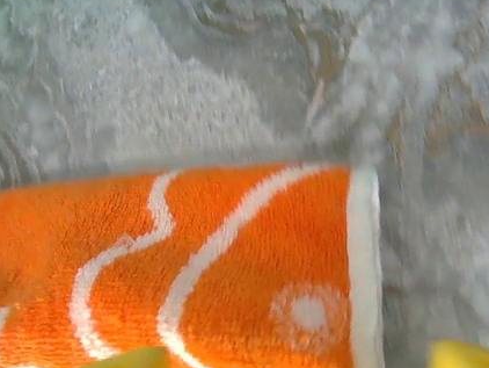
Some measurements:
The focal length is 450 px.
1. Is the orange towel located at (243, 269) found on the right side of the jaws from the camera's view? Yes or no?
no
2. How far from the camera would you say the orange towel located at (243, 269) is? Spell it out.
one hundred thirty-three millimetres
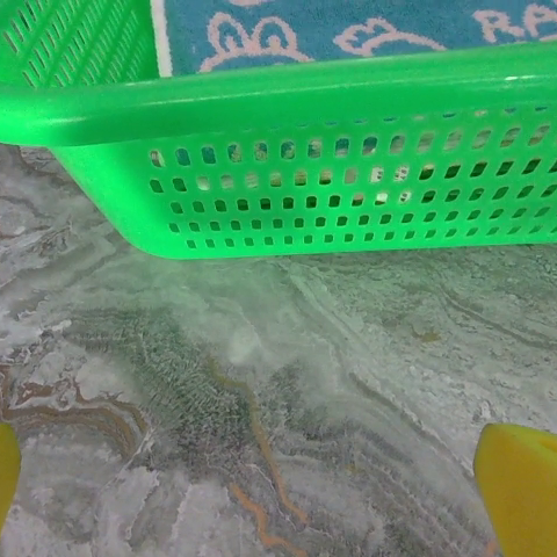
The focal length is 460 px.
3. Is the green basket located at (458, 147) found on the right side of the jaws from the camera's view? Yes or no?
yes
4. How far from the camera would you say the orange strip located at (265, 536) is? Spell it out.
one hundred thirty millimetres
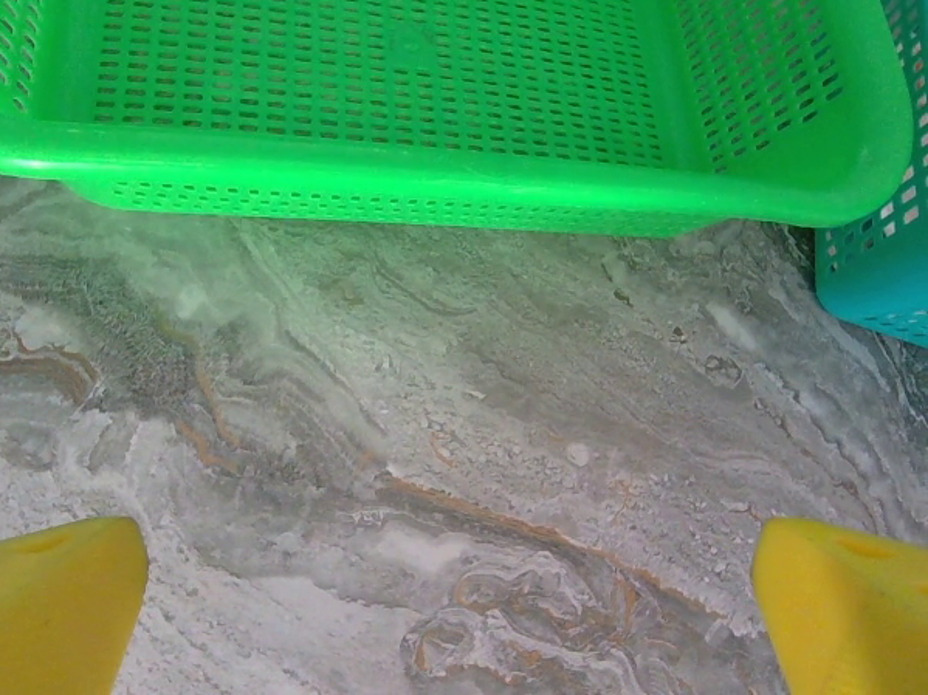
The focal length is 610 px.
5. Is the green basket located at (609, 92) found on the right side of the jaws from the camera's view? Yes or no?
yes
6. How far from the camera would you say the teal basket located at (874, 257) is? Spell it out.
two hundred eighty-four millimetres
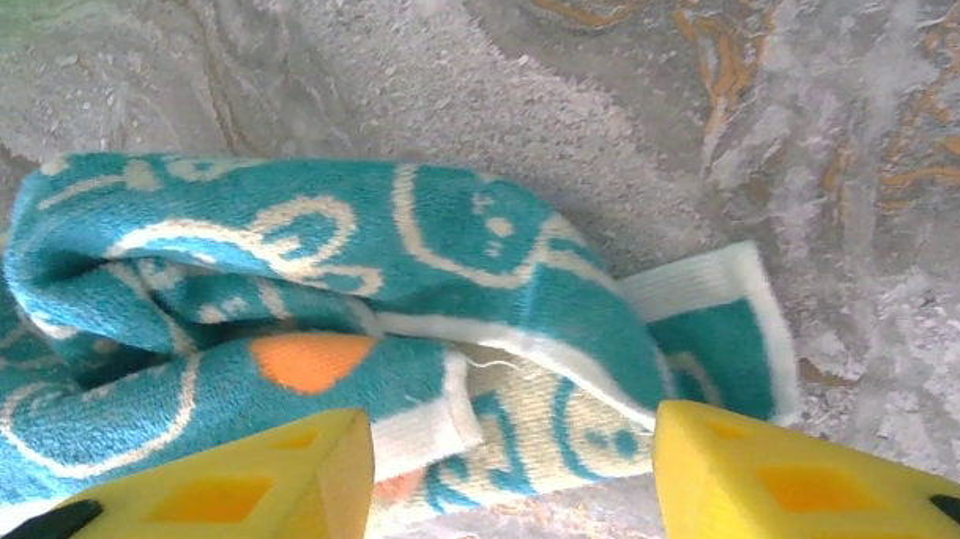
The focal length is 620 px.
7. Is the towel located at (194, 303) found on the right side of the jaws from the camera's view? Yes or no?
no
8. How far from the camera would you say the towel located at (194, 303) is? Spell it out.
one hundred fifty-eight millimetres
